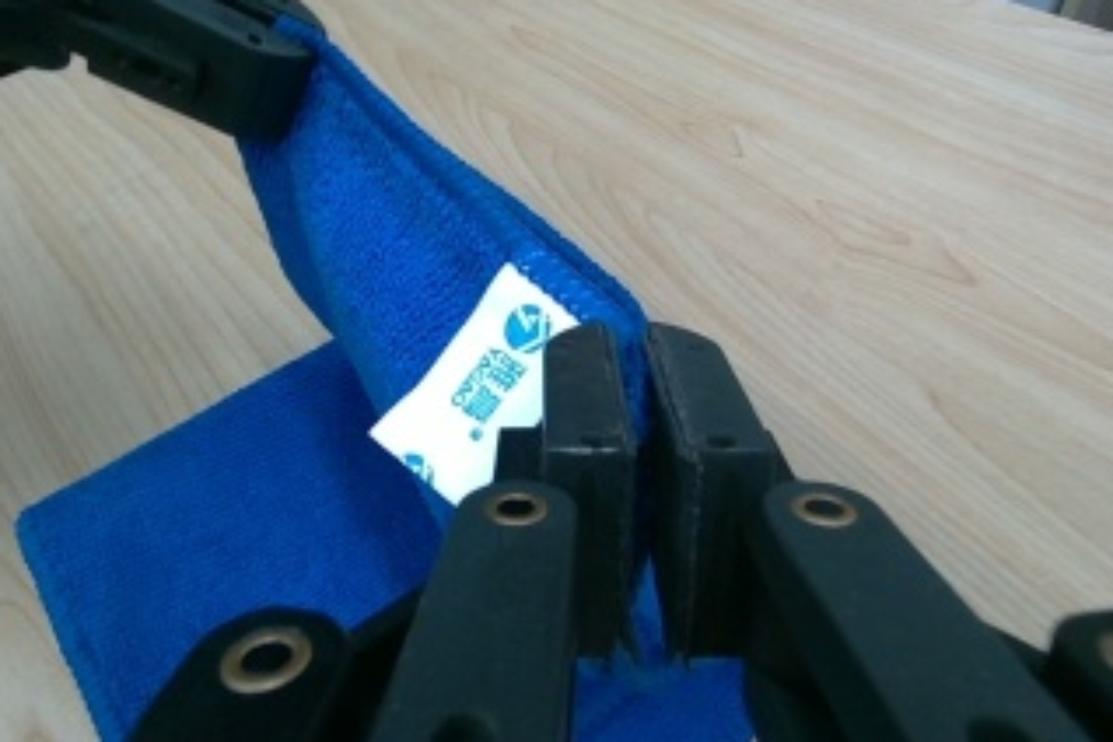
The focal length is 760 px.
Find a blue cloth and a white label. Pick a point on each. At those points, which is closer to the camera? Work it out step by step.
Blue cloth: at (358, 176), depth: about 14.6 cm
White label: at (477, 393), depth: about 9.9 cm
Compare the depths: 9.9 < 14.6
Closer: white label
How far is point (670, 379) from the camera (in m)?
0.089
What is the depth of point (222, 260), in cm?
28.3
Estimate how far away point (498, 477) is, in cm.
8.2
